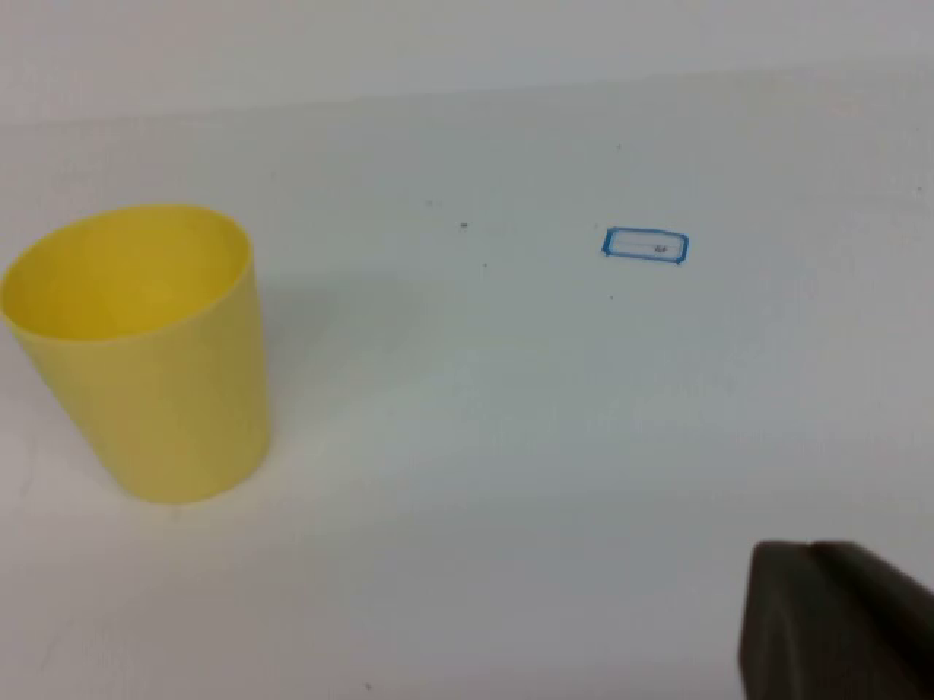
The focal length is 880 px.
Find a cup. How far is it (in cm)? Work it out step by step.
Pixel: (132, 306)
Edges: (117, 210), (154, 500)
Size in pixels = √((154 - 117)² + (500 - 210)²) = 292 px
Physical size ≈ 10.6 cm
Depth = focal length × physical size / size in pixels = 880 × 10.6 / 292 = 31.9 cm
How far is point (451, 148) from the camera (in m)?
0.51
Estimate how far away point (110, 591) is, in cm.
30.0
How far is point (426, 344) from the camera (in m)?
0.38
